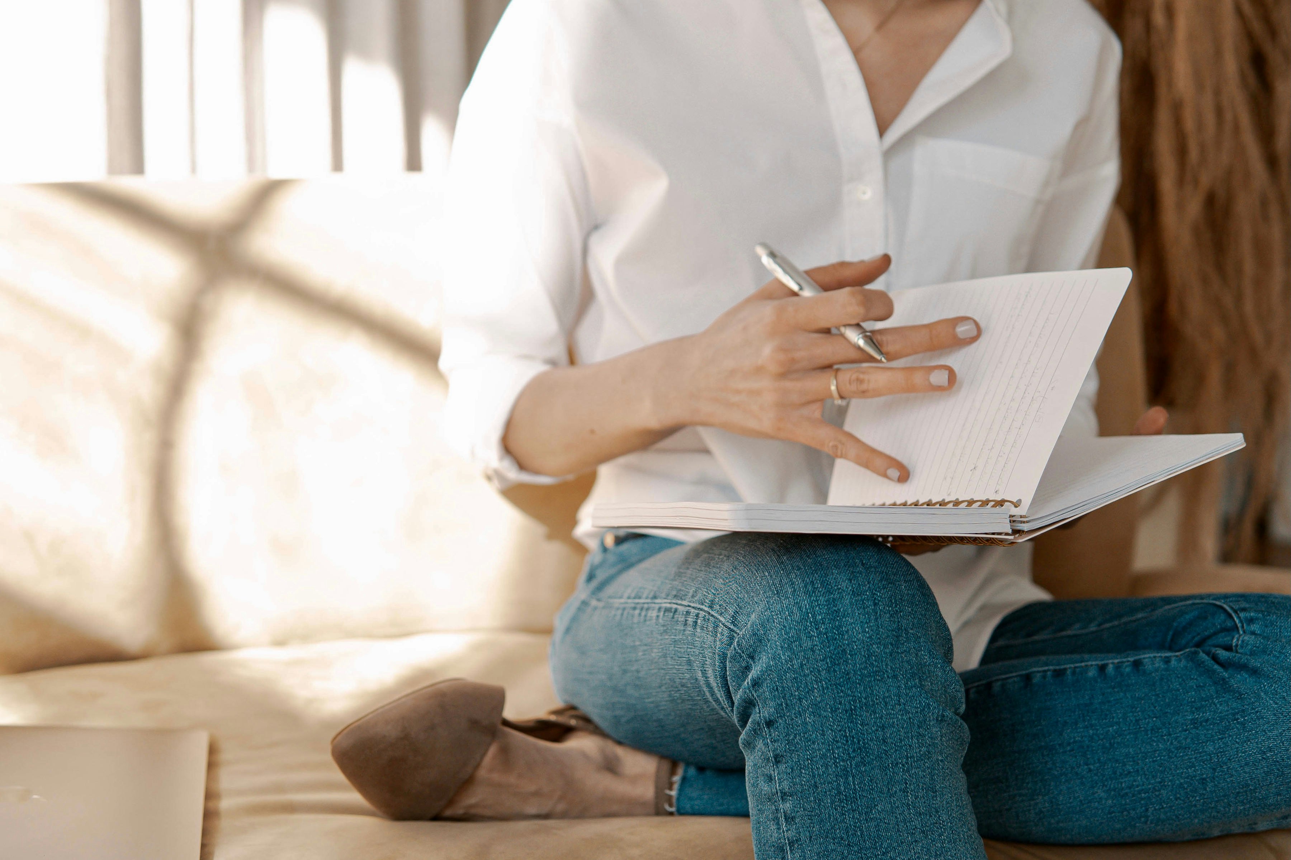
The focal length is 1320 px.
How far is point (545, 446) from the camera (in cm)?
89.4
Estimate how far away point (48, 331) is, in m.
0.96
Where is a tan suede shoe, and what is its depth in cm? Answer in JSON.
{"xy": [445, 745], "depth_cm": 77.7}
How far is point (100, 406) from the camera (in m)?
0.98
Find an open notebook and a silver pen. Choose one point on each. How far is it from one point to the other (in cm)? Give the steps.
Open notebook: pixel (974, 429), depth ~ 72.1 cm
Silver pen: pixel (813, 289), depth ~ 77.5 cm
Offset in the image plane ~ 11.5 cm
Depth offset = 77.5 - 72.1 = 5.4 cm
Total distance = sqrt(offset in the image plane**2 + depth offset**2) = sqrt(11.5**2 + 5.4**2) = 12.7 cm
